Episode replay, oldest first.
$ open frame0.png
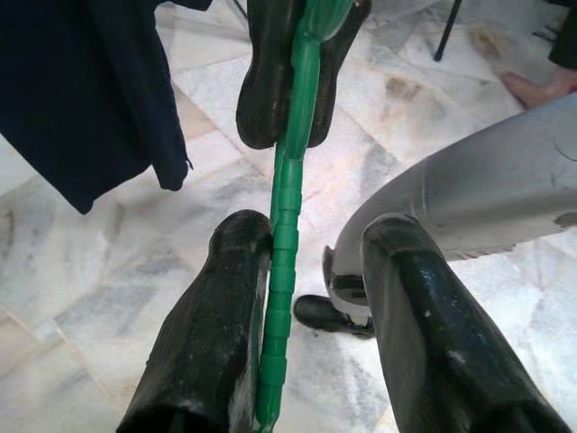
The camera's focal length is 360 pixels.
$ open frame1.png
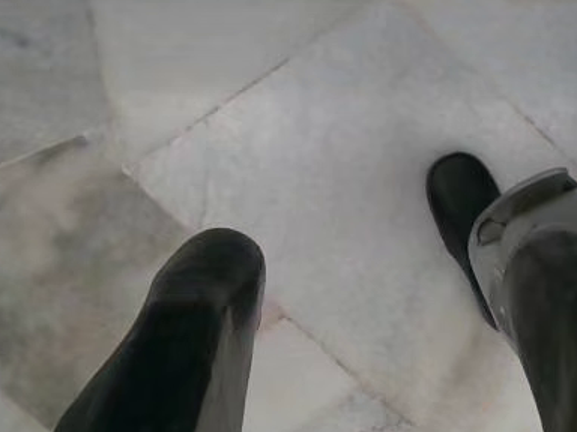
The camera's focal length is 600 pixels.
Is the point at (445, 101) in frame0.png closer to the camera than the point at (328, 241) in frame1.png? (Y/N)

N.

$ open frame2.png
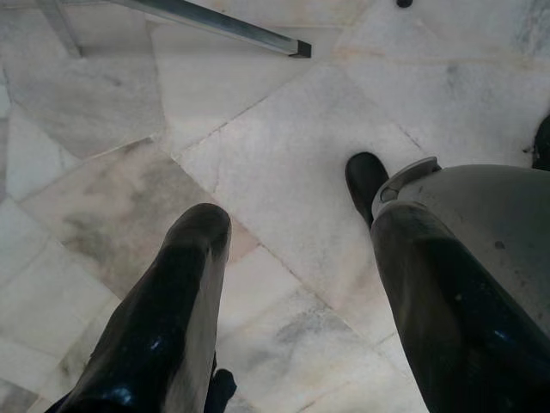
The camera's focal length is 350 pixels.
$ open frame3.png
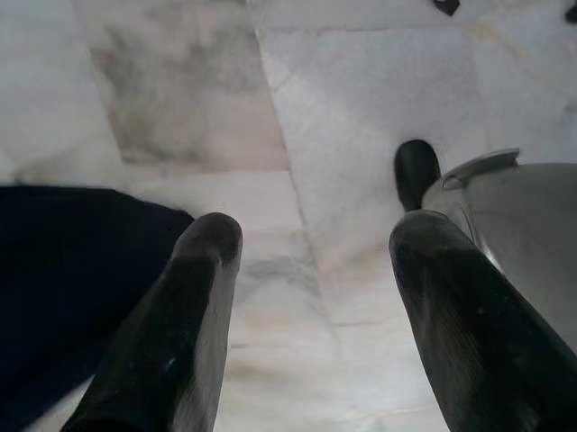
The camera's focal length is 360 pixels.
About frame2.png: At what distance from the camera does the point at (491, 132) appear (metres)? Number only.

0.569

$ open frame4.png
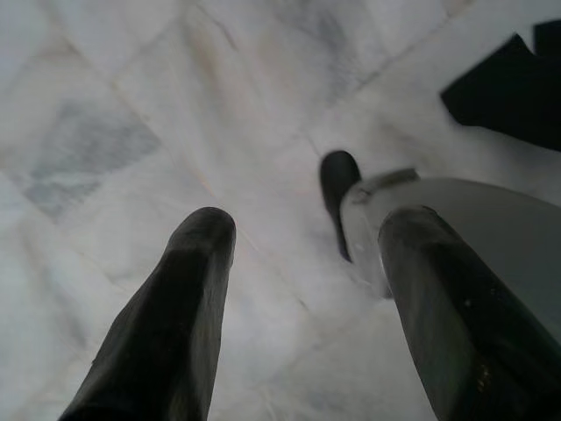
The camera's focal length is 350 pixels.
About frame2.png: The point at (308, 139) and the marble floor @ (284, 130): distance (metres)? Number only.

0.046

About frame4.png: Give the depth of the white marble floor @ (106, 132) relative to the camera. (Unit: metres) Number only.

0.593

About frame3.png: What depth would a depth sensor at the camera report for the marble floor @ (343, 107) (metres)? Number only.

0.579

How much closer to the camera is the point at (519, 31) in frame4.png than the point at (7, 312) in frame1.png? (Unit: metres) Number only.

0.132

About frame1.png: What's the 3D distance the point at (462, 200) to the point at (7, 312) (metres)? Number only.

0.507

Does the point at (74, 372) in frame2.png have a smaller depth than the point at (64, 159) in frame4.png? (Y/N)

N.

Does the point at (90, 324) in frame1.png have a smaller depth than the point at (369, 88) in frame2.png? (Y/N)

N.

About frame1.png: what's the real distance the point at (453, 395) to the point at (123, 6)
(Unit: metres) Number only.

0.521

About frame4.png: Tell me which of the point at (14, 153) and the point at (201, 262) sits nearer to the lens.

point at (201, 262)

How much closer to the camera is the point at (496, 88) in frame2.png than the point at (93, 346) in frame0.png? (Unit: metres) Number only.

0.162

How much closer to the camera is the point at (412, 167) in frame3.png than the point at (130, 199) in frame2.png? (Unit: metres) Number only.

0.095

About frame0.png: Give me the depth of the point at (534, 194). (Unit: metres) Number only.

0.211

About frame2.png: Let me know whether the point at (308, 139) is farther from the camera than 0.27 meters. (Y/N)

Y.

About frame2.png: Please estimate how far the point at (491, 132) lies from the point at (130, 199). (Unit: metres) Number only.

0.650

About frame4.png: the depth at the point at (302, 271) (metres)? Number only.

0.612

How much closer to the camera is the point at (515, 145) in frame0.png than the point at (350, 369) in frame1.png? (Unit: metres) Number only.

0.419

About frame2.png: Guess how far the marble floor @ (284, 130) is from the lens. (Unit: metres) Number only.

0.602

